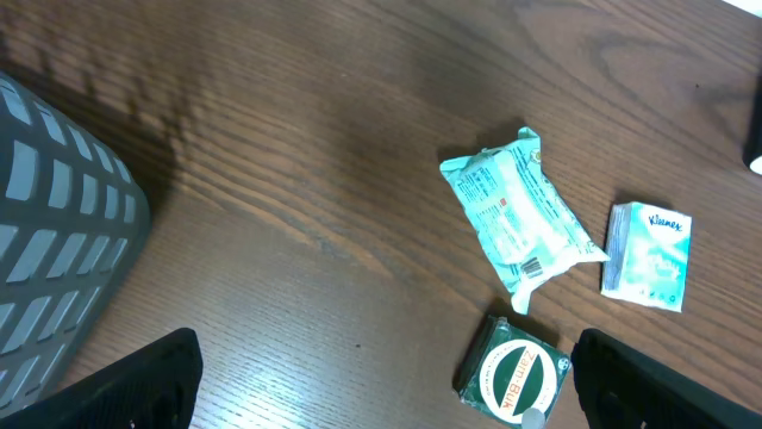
Question: After turning the image 90 degrees counterclockwise, is the printed barcode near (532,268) below or above the Kleenex pack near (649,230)?
1: below
2: above
Answer: 1

Question: Were the wrist camera rolled upside down about its lens axis, would the Kleenex pack show up to the left or right of the printed barcode?
1: left
2: right
Answer: 1

